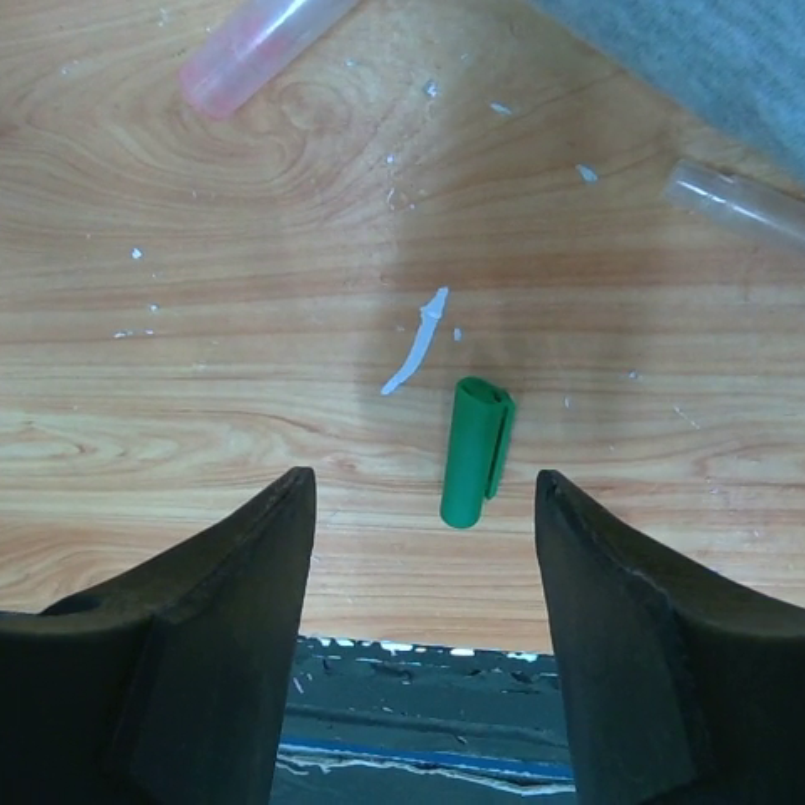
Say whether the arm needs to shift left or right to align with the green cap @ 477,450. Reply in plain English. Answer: I'd say right.
